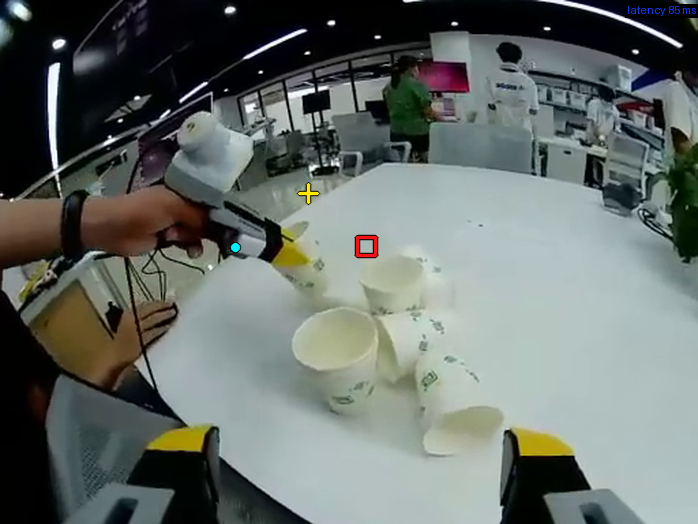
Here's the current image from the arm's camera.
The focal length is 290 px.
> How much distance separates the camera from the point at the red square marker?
approx. 566 millimetres
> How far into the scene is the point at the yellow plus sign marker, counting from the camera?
approx. 3330 millimetres
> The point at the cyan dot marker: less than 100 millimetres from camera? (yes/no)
no
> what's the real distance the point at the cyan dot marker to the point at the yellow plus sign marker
approx. 3192 millimetres
